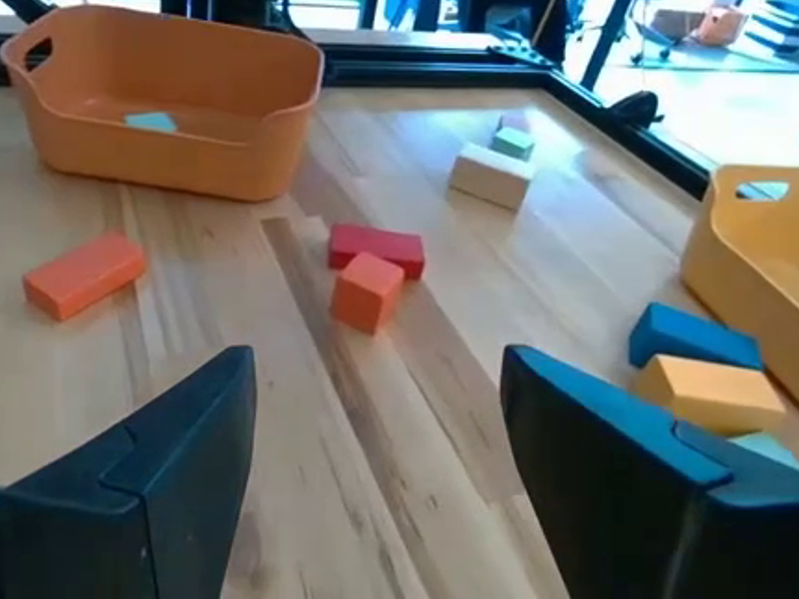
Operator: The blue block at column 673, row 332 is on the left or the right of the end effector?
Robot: Right
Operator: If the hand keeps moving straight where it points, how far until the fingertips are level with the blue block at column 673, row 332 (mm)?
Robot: 210 mm
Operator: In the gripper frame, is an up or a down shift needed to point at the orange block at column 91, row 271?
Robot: Down
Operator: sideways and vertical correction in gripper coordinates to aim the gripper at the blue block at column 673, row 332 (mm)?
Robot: 184 mm right; 99 mm down
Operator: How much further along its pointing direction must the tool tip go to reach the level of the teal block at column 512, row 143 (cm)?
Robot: 41.8 cm
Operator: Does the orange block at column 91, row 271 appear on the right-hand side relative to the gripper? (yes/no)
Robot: No
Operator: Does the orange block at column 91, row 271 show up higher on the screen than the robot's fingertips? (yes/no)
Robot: Yes
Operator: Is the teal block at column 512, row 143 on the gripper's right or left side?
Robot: Right
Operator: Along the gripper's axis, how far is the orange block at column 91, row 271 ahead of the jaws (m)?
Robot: 0.208 m
